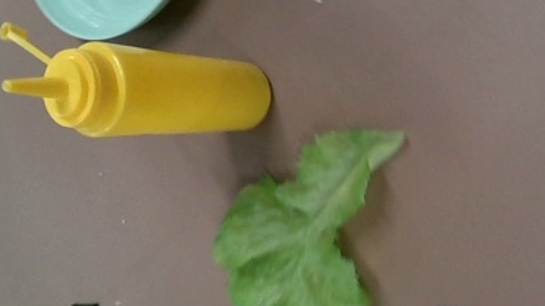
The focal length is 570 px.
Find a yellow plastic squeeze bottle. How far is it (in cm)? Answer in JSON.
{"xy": [103, 89], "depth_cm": 26.7}
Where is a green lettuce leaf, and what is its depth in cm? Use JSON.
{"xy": [296, 290], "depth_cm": 37.2}
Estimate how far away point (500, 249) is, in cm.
31.7
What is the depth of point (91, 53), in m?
0.27
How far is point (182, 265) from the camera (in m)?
0.43
